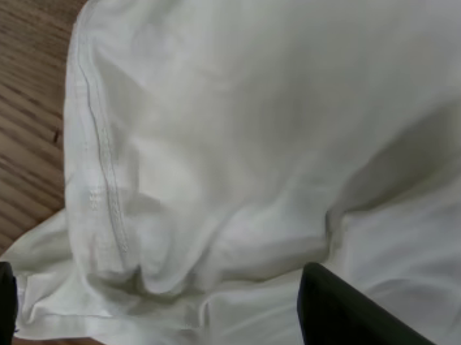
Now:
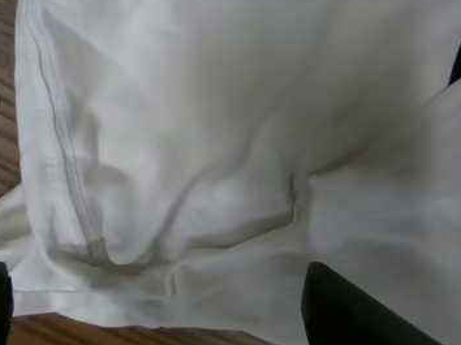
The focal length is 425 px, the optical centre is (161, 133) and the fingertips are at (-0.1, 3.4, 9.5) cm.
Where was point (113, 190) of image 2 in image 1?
[152, 221]
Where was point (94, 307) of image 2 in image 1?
[128, 335]
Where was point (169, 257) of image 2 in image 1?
[203, 288]
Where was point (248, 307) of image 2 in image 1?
[279, 343]
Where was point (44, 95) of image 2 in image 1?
[91, 128]
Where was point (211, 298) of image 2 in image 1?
[244, 331]
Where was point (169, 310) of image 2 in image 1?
[202, 341]
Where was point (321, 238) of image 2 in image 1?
[355, 276]
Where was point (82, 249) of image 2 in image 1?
[120, 276]
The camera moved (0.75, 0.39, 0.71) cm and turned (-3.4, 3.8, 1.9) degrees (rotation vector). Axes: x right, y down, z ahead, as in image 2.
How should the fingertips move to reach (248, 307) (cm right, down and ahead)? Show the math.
Match in image 1: (279, 343)
Lens distortion: too large to triangulate
Estimated depth: about 17.1 cm
Right of the camera = (x - centre x) * depth / focal length = (248 - 161) * 17.1 / 425 = 3.5 cm
Down from the camera = (y - centre y) * depth / focal length = (307 - 133) * 17.1 / 425 = 7.0 cm
Offset = (right, down, depth) - fingertips = (3.5, 7.0, 17.1) - (-0.1, 3.4, 9.5) = (3.6, 3.6, 7.6) cm
Between the fingers? no
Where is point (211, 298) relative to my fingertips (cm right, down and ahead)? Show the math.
Match in image 1: (244, 331)
Lens distortion: small
Without the rotation = (244, 331) rotated by (3.4, -3.8, -1.9) degrees = (219, 297)
Disparity in x = 219 - 211 = 8 px, too small to triangulate
Estimated depth: about 17.2 cm
Right of the camera = (x - centre x) * depth / focal length = (211 - 161) * 17.2 / 425 = 2.0 cm
Down from the camera = (y - centre y) * depth / focal length = (298 - 133) * 17.2 / 425 = 6.7 cm
Offset = (right, down, depth) - fingertips = (2.0, 6.7, 17.2) - (-0.1, 3.4, 9.5) = (2.1, 3.3, 7.7) cm
Between the fingers? no
